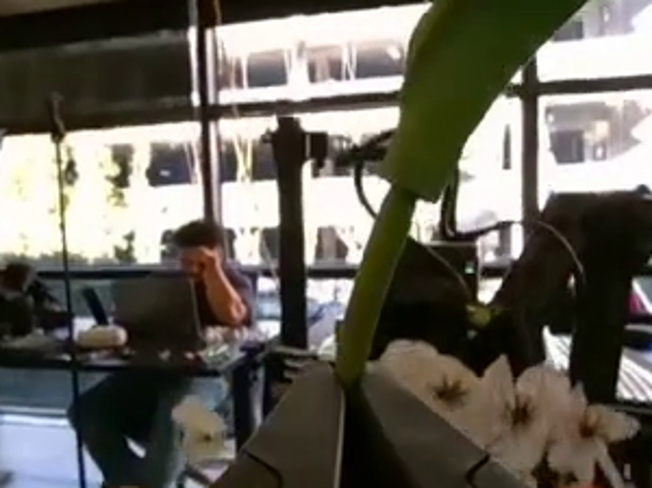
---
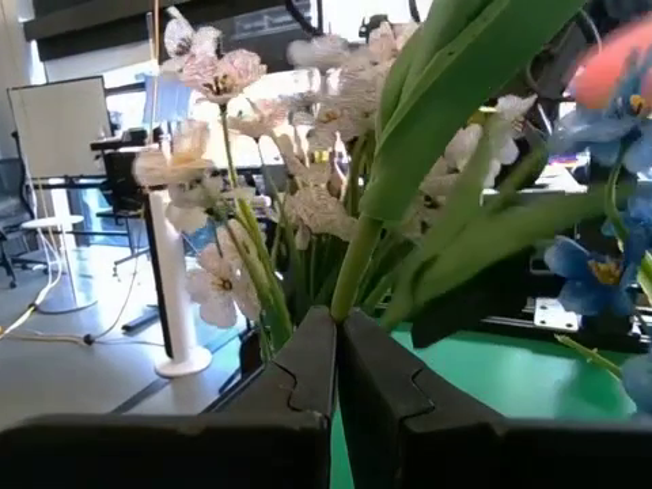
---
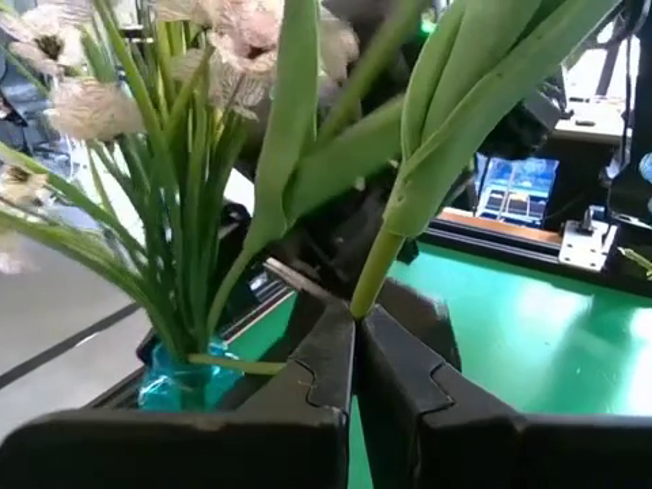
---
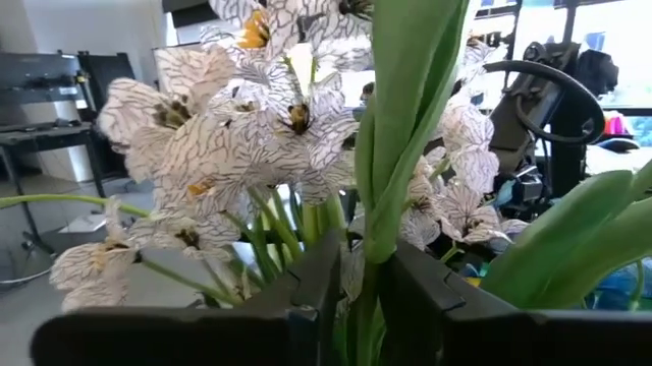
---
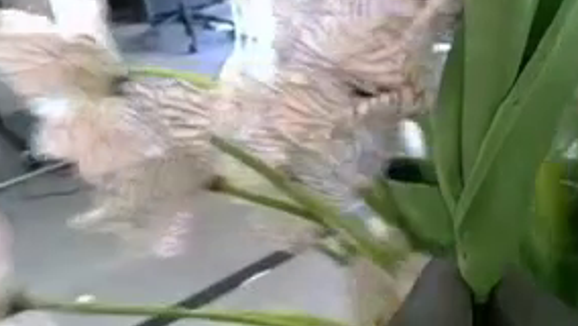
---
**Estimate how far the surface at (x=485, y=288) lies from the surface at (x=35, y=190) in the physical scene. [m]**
2.83 m

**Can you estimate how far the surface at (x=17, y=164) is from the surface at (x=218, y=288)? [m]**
1.37 m

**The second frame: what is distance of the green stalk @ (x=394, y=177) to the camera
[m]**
0.10 m

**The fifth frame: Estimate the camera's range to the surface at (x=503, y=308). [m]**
0.08 m

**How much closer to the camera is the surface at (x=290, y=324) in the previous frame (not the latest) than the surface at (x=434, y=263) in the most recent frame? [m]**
0.07 m

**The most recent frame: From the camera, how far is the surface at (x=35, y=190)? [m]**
2.75 m

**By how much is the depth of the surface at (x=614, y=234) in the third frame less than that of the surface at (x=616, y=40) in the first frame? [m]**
2.60 m

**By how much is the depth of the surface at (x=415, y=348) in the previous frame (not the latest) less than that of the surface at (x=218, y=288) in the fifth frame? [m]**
1.92 m

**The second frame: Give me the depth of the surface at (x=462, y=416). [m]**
0.06 m

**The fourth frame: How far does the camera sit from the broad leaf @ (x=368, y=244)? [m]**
0.09 m

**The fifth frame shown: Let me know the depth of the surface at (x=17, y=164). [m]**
2.96 m

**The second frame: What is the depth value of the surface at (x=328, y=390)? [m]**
0.07 m

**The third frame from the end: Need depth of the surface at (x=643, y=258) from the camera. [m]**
0.55 m

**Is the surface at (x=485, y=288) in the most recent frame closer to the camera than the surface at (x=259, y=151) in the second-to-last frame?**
yes

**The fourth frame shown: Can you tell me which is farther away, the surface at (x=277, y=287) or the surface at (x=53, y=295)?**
the surface at (x=53, y=295)

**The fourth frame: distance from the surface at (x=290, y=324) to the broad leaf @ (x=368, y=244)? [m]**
0.06 m

